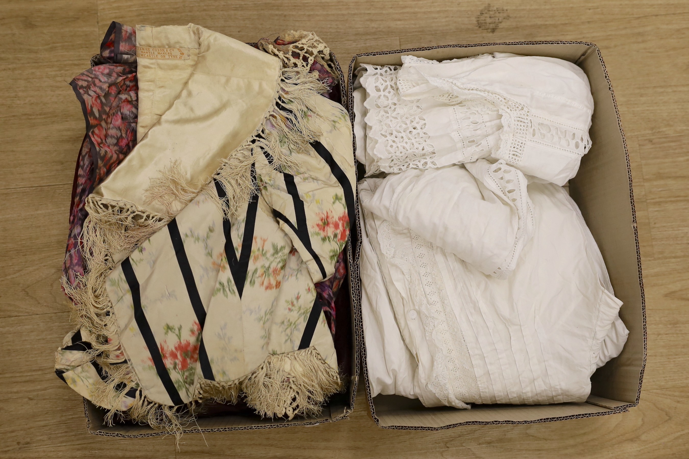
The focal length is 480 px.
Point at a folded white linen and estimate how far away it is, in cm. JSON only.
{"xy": [497, 314], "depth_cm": 60.4}
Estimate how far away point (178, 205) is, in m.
0.569
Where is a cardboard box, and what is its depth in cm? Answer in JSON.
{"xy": [606, 231], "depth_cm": 65.1}
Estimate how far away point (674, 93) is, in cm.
76.8
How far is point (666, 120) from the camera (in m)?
0.766
